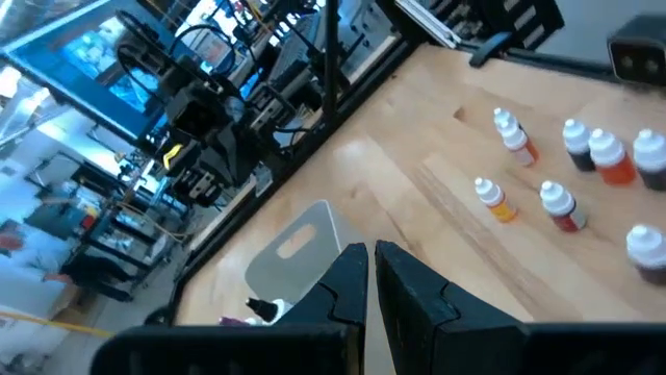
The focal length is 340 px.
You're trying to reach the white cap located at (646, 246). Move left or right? It's right for the white cap located at (646, 246).
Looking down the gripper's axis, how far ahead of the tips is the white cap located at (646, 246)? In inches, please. Approximately 2.2in.
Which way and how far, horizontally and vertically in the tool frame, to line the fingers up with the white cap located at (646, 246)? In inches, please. Move 5.9in right and 1.2in down.
